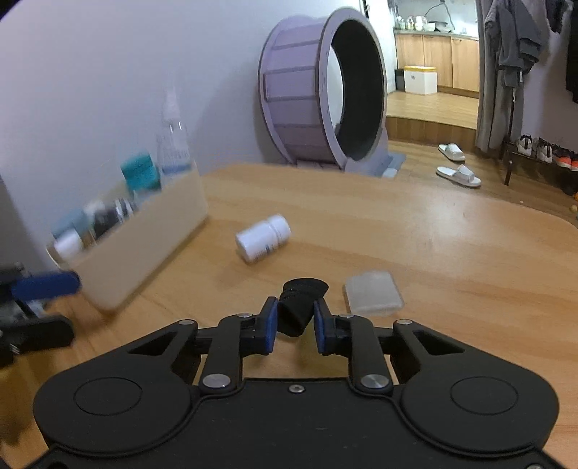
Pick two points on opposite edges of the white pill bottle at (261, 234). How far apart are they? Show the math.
Actual span ≈ 2.9 cm
Edges: (256, 223), (271, 252)
Span in pixels = √((271 − 256)² + (252 − 223)²) = 33 px
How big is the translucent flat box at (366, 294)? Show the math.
Actual span ≈ 4.0 cm
Edges: (345, 299), (398, 289)
Span in pixels = √((398 − 345)² + (299 − 289)²) = 54 px
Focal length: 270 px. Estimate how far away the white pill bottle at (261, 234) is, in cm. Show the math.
Distance from the camera = focal length × actual span / span in pixels = 270 × 2.9 / 33 = 23.7 cm
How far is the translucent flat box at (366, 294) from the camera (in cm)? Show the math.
Distance from the camera = focal length × actual span / span in pixels = 270 × 4.0 / 54 = 20.0 cm
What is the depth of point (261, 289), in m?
0.218
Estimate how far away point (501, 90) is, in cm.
103.1
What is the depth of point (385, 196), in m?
0.293
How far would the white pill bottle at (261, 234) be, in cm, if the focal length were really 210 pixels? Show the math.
Distance from the camera = focal length × actual span / span in pixels = 210 × 2.9 / 33 = 18.5 cm
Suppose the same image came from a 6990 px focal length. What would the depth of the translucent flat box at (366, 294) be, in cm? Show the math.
Distance from the camera = focal length × actual span / span in pixels = 6990 × 4.0 / 54 = 517.8 cm
